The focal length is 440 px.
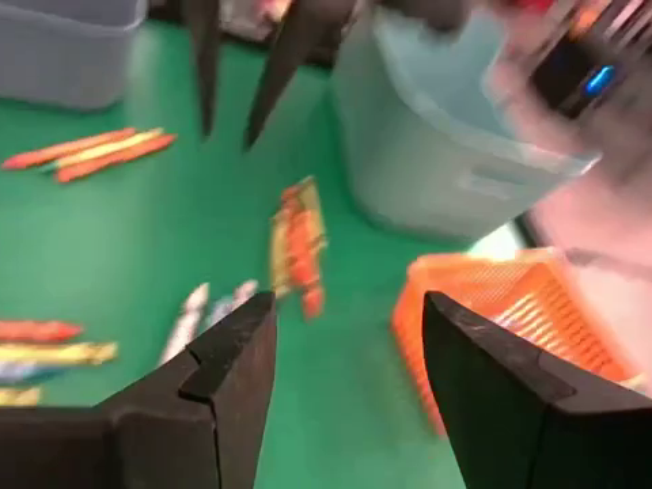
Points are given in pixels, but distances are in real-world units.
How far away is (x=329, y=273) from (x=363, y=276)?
3.0cm

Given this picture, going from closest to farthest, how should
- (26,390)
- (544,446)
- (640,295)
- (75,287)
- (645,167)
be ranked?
(544,446) → (26,390) → (75,287) → (640,295) → (645,167)

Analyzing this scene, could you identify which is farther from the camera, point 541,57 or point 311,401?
point 541,57

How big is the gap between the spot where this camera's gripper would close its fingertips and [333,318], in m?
0.20

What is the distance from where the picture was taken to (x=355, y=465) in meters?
0.25

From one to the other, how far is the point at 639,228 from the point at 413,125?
2.90 meters

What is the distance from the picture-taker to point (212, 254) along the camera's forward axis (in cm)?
30.5

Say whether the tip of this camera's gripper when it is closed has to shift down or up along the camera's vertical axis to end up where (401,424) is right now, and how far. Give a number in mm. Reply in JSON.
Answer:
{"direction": "down", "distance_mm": 96}

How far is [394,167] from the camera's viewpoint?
0.36 metres

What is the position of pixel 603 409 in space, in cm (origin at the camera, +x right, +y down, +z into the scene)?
(3.6, 2.2, 5.8)

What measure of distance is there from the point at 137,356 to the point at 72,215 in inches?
4.24

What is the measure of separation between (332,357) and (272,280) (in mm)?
67

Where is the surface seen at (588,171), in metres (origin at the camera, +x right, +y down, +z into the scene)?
(1.694, -0.469, 2.858)

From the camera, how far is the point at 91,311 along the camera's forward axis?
24.8cm

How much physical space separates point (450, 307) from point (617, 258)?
8.718 feet

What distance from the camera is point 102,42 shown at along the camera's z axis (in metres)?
0.29

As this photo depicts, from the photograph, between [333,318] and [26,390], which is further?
[333,318]

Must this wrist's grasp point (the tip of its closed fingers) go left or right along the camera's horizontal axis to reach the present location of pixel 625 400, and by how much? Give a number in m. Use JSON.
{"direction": "right", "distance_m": 0.033}

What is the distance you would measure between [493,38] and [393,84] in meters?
0.24

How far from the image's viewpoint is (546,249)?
448mm

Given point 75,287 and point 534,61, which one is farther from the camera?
point 534,61

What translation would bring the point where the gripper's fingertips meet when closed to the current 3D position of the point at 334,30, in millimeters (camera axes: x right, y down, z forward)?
(-4, -112, 85)

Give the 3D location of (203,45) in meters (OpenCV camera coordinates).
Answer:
(-0.054, -0.088, 0.193)

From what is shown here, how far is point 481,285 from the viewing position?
13.71 inches

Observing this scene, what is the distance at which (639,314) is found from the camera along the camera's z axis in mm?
2050

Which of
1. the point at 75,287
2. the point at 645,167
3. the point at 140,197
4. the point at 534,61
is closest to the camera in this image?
the point at 75,287

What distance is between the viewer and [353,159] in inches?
15.89
